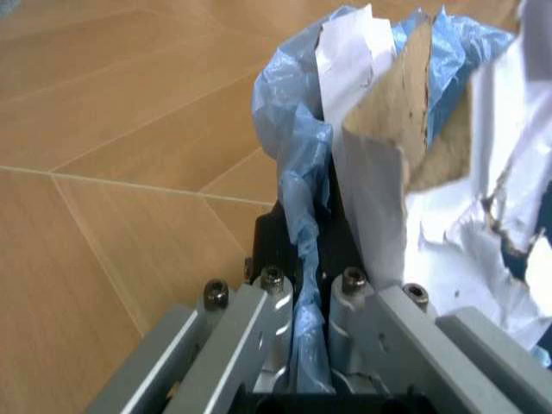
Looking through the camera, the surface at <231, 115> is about 511 mm away.
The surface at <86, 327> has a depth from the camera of 303 mm.
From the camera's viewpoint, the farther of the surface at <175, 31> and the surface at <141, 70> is the surface at <175, 31>.
